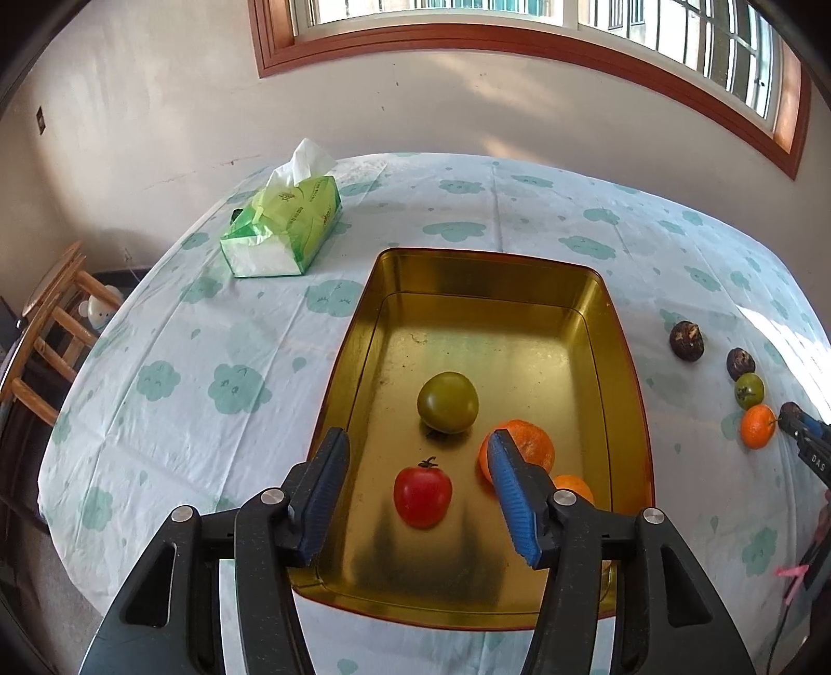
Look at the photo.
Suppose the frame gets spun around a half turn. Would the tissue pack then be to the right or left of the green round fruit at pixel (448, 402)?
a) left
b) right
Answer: b)
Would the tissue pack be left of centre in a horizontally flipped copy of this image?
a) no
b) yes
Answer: a)
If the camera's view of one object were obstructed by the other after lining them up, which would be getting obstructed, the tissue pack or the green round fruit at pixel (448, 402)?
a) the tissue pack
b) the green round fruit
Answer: a)
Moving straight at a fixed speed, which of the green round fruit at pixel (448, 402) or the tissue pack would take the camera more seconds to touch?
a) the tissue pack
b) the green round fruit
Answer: a)
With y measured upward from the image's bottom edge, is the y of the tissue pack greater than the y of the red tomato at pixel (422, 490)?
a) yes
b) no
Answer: a)
